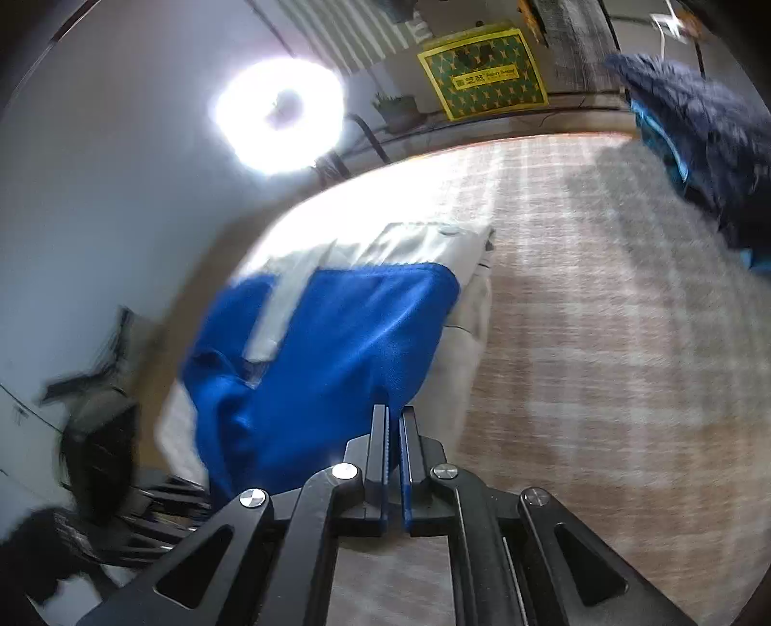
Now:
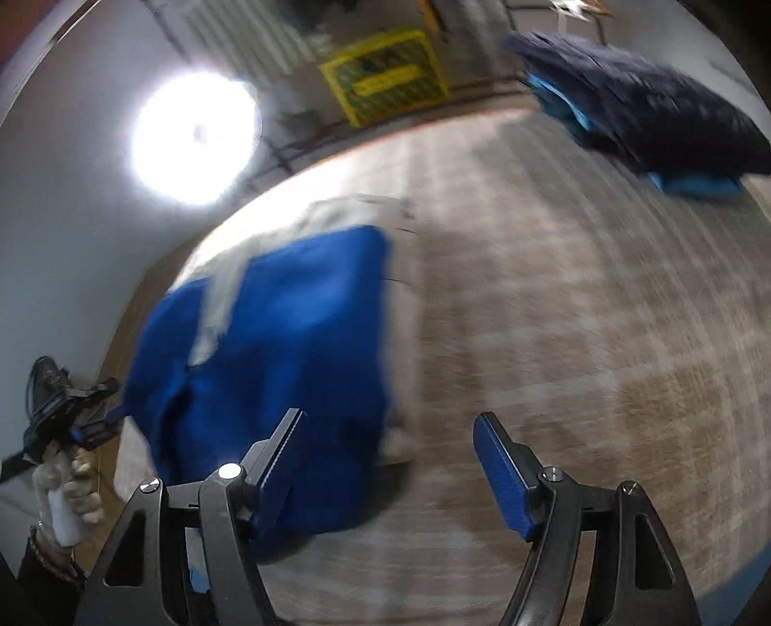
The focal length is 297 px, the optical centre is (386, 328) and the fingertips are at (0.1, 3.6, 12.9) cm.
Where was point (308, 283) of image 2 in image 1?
[369, 316]
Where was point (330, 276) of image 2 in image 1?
[392, 313]
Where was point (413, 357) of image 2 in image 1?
[462, 409]
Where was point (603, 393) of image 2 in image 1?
[625, 491]
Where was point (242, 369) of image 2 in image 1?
[295, 380]
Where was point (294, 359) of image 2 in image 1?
[345, 387]
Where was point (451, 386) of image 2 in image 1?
[490, 445]
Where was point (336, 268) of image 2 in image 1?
[400, 307]
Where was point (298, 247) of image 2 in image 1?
[364, 272]
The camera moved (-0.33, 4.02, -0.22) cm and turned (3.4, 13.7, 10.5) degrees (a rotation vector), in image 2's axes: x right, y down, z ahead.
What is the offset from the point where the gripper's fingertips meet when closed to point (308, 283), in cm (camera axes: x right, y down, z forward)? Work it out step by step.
Same point in image 1: (369, 316)
Lens distortion: small
Corrected for the turn = (369, 316) rotated by (-3.4, -13.7, -10.5) degrees = (295, 344)
Parallax in y = 344 - 283 = 61 px
Pixels from centre = 344 - 328 = 16 px
Depth = (focal length · move down - pixels from centre · move ahead) / parallax = (297 · 4.02 - 16 · (-0.22)) / 61 = (1193.94 - (-3.52)) / 61 = 1197.46 / 61 = 19.6 cm
Right of the camera ≈ -5.3 cm
Down from the camera ≈ -3.1 cm
From the fingertips = (right, down, depth) - fingertips = (-5.3, -3.1, 19.6) - (0.1, 3.6, 12.9) = (-5.4, -6.7, 6.7) cm
Between the fingers? no
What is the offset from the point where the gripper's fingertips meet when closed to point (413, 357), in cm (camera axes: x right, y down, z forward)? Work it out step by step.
Same point in image 1: (462, 409)
Lens distortion: small
Corrected for the turn = (462, 409) rotated by (-3.4, -13.7, -10.5) degrees = (405, 416)
Parallax in y = 416 - 357 = 59 px
Pixels from centre = 416 - 328 = 88 px
Depth = (focal length · move down - pixels from centre · move ahead) / parallax = (297 · 4.02 - 88 · (-0.22)) / 59 = (1193.94 - (-19.36)) / 59 = 1213.3 / 59 = 20.6 cm
Right of the camera = (x - centre x) · depth / focal length = (413 - 386) · 20.6 / 297 = 1.9 cm
Down from the camera = (y - centre y) · depth / focal length = (357 - 328) · 20.6 / 297 = 2.0 cm
From the fingertips = (right, down, depth) - fingertips = (1.9, 2.0, 20.6) - (0.1, 3.6, 12.9) = (1.8, -1.6, 7.7) cm
Between the fingers? no
